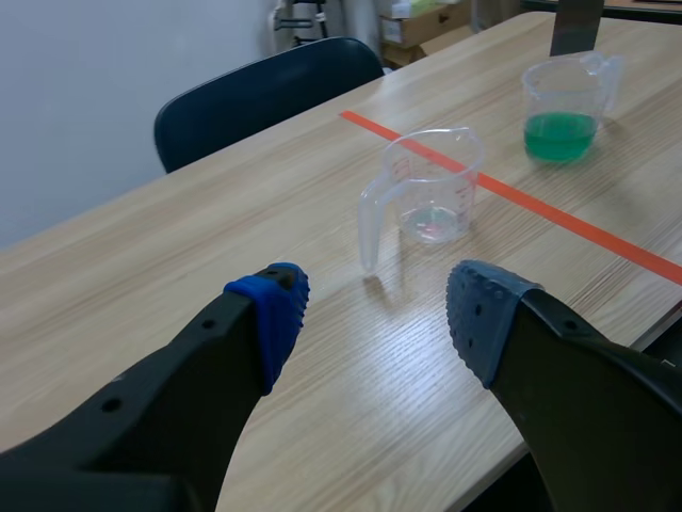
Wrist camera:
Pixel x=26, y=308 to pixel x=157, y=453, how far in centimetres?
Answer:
I'd say 51.0 centimeters.
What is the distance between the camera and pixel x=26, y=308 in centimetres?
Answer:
Depth: 46.8 centimeters.
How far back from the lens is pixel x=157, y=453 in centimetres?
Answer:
Approximately 7.6 centimeters.
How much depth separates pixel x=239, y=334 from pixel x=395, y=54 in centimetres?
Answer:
The gap is 225.6 centimeters.
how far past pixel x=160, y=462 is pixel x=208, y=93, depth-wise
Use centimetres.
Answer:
Just about 61.0 centimeters.
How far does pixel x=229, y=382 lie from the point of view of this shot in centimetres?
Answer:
Roughly 10.2 centimeters.
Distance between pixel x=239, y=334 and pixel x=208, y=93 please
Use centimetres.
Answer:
Estimated: 68.3 centimeters.
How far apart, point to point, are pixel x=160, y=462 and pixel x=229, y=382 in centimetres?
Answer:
Roughly 2.7 centimeters in a straight line.
